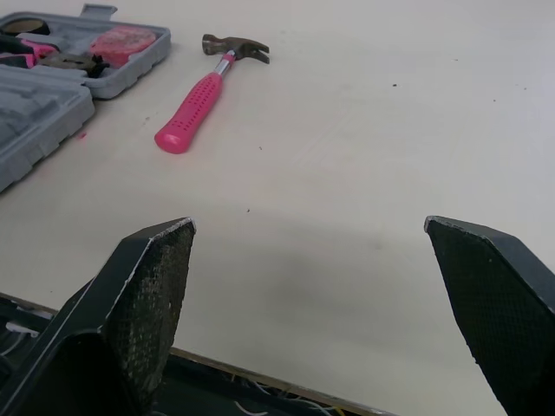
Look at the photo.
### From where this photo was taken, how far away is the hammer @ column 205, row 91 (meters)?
Approximately 0.284 meters.

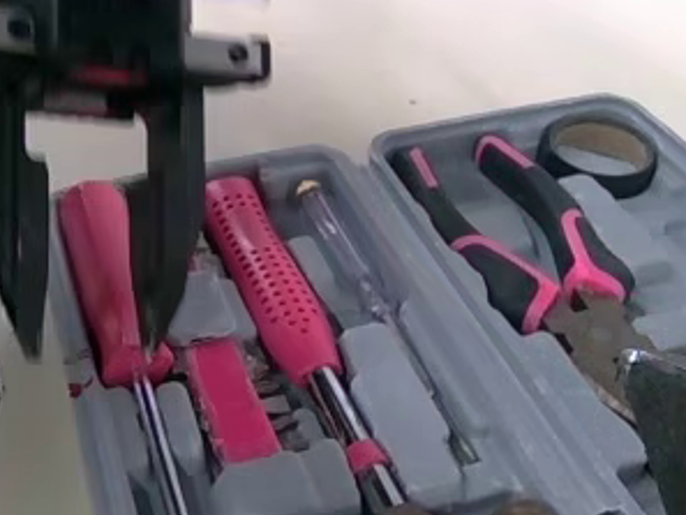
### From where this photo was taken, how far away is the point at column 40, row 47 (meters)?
Approximately 0.220 meters.

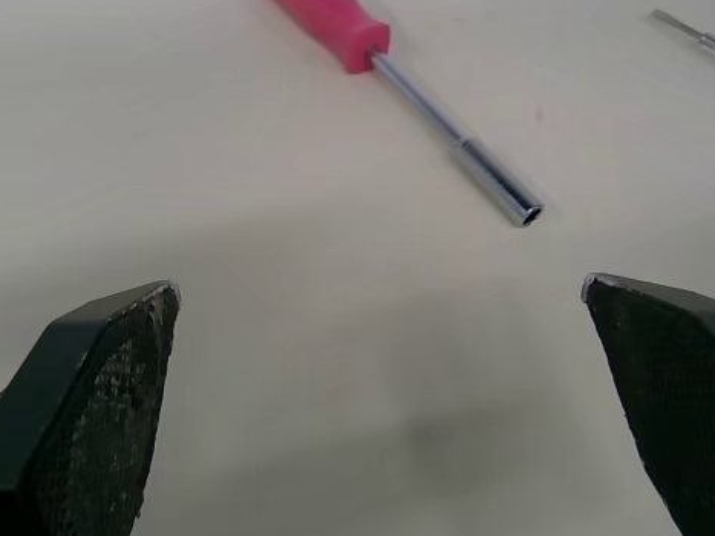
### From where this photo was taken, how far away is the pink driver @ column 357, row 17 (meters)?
Approximately 0.199 meters.

